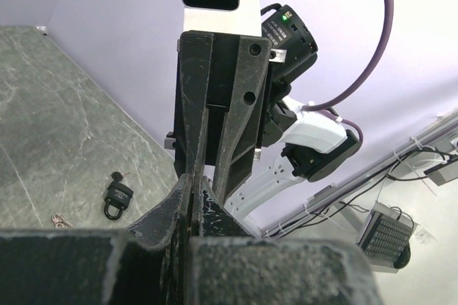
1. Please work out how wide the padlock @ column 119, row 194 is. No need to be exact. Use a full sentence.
The padlock @ column 119, row 194 measures 5 centimetres across.
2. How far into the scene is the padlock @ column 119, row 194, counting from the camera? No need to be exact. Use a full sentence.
The padlock @ column 119, row 194 is at a depth of 65 centimetres.
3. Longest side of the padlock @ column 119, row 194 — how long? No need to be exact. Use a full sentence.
The object referred to as the padlock @ column 119, row 194 is roughly 8 centimetres long.
